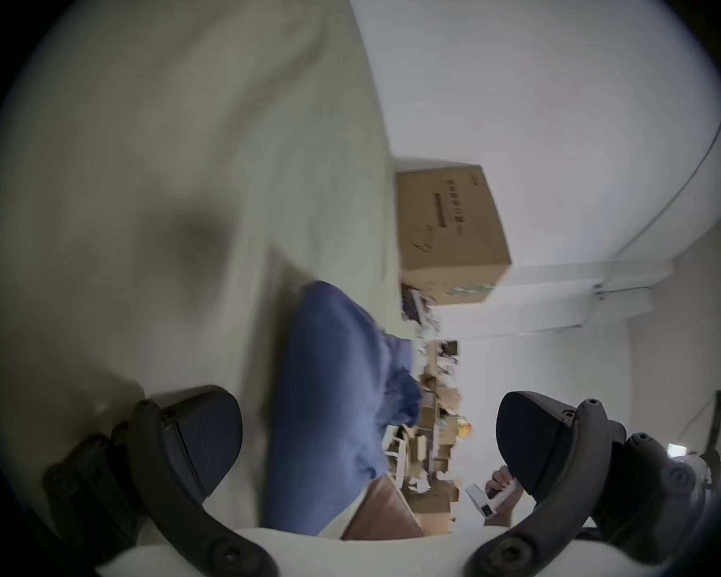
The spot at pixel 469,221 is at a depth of 93.1 centimeters.
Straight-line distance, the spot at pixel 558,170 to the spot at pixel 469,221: 78.6 centimeters.
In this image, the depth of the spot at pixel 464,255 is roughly 88.0 centimeters.
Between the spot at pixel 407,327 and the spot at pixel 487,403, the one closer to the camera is the spot at pixel 407,327.
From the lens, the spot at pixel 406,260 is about 93.5 centimeters away.
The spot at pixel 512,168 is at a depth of 99.7 centimeters.
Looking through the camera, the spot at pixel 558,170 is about 90.0 centimeters away.
